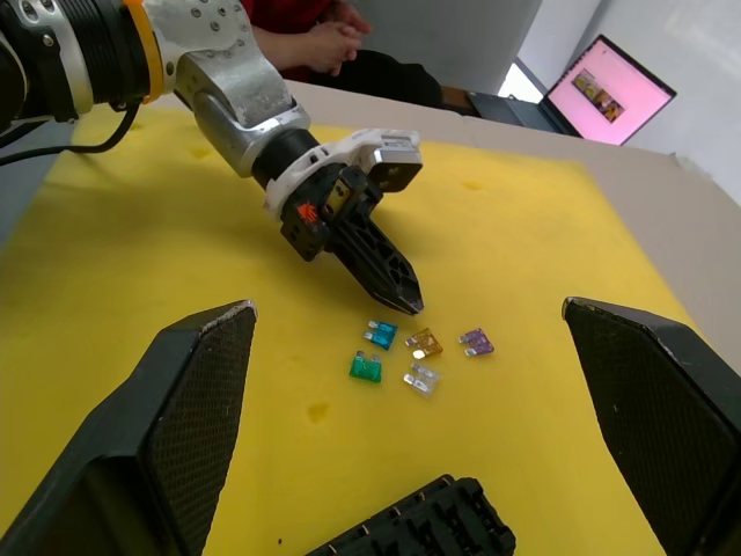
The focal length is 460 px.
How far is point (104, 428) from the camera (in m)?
0.059
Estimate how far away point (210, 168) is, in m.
0.356
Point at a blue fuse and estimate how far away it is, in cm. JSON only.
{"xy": [382, 336], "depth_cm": 28.1}
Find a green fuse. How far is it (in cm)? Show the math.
Location: (364, 370)
Endpoints: (352, 362), (380, 369)
Size in pixels = √((380 − 352)² + (369 − 362)²) = 29 px
Real size ≈ 1.7 cm
Distance from the camera = focal length × real size / size in pixels = 460 × 1.7 / 29 = 27.0 cm
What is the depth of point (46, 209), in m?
0.289
